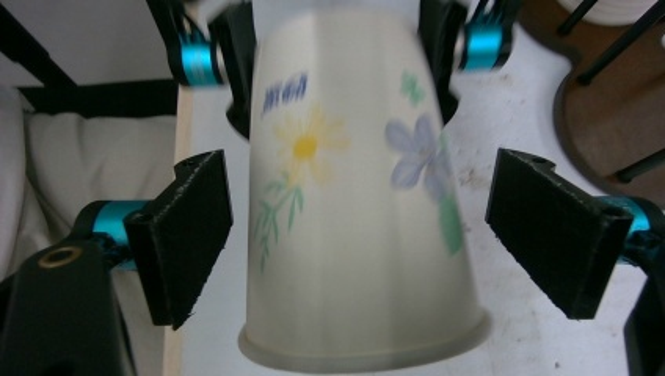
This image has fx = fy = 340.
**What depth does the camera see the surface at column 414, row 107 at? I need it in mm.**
From where the picture was taken, the surface at column 414, row 107 is about 86 mm away.

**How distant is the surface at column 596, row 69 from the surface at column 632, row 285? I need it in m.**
The actual distance between the surface at column 632, row 285 and the surface at column 596, row 69 is close to 0.124 m.

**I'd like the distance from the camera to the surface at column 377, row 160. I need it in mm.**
The depth of the surface at column 377, row 160 is 77 mm.

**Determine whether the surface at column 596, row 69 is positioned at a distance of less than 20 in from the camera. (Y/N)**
Y

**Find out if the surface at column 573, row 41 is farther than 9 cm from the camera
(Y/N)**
Y

